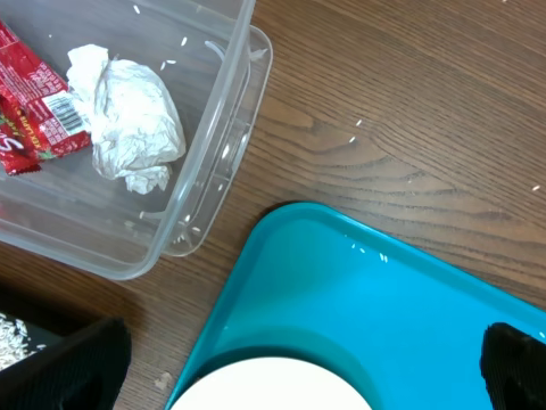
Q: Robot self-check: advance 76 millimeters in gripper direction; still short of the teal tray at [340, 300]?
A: Yes.
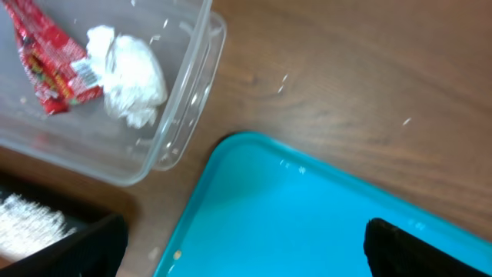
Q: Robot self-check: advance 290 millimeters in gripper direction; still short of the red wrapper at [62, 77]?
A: No.
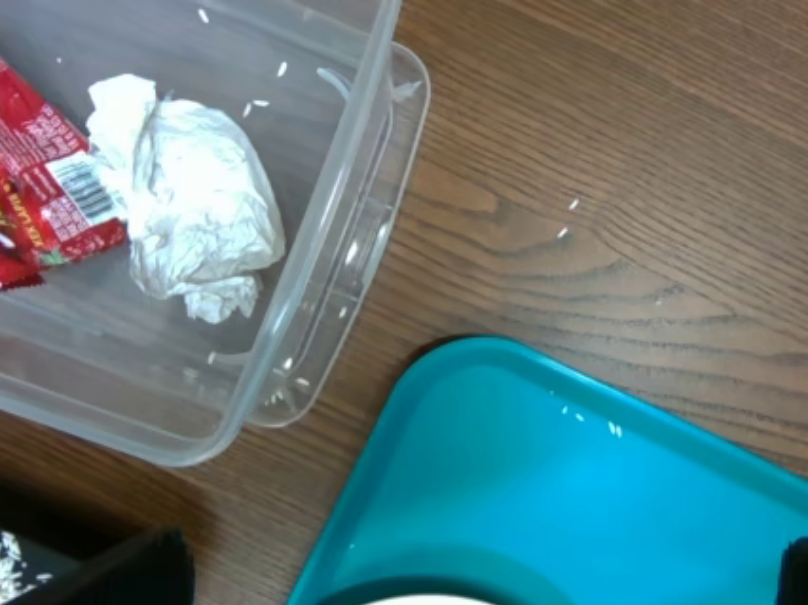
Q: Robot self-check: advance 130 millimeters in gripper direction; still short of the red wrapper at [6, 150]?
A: Yes.
